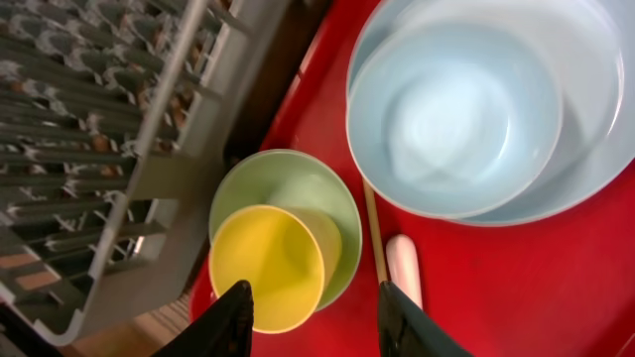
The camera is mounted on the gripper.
**Could you tell me the side and height adjustment to line the gripper up with the bowl at (454, 115)? Reply in plain English.**
The alignment correction needed for the bowl at (454, 115) in the tool frame is 10.0 centimetres right and 1.6 centimetres up.

**How far forward along the approach axis does the bowl at (454, 115) sit relative to the gripper's fingertips? Reply in plain English.**
Along the gripper's pointing direction, the bowl at (454, 115) lies ahead of the fingertips by 15.8 centimetres.

